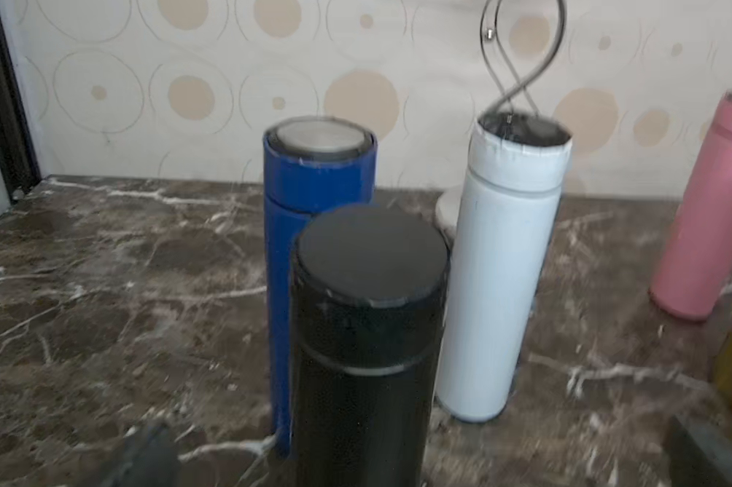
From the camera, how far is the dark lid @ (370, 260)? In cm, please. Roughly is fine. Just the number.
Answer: 18
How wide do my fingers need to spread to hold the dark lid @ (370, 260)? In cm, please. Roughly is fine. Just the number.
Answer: 5
